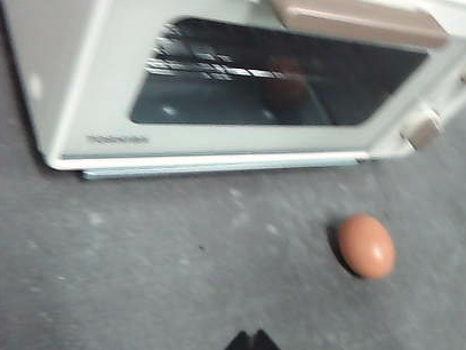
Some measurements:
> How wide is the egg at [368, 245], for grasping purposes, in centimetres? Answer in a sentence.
I'd put it at 4.8 centimetres.
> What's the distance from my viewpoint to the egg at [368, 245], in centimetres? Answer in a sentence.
The camera is 44.1 centimetres from the egg at [368, 245].
